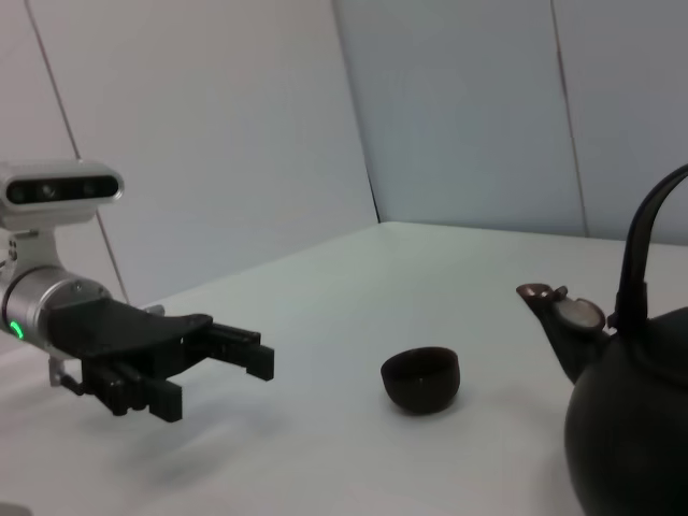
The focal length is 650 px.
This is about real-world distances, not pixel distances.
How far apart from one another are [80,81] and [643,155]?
2.051 ft

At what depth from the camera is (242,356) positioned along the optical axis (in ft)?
1.382

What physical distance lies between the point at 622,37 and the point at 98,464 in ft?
1.871

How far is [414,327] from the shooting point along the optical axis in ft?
1.870

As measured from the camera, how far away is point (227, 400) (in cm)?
50.6

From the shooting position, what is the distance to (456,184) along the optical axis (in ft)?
2.831

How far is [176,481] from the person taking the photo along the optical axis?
1.337 ft

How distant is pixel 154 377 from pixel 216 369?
187 millimetres

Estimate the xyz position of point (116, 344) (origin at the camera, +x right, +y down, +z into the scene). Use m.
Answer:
(-0.141, 0.051, 0.395)

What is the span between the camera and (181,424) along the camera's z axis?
1.587 ft

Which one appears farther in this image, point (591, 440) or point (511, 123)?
point (511, 123)

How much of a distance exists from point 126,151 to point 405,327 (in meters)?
0.446

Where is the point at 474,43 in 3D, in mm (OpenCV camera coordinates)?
(142, -249, 754)

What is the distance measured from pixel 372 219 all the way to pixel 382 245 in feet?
0.466

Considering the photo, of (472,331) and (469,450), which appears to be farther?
(472,331)

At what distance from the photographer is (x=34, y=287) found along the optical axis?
1.456ft

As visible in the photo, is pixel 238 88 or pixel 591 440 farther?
pixel 238 88

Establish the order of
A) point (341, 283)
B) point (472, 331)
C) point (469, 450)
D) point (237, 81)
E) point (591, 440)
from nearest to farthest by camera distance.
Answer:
point (591, 440) → point (469, 450) → point (472, 331) → point (341, 283) → point (237, 81)

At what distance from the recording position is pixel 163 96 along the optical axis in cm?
82.4

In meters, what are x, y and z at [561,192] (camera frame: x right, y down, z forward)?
(0.235, -0.074, 0.731)

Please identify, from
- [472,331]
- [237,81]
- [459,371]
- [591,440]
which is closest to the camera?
[591,440]

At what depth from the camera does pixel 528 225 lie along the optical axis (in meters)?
0.787

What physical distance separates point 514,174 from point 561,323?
1.638ft
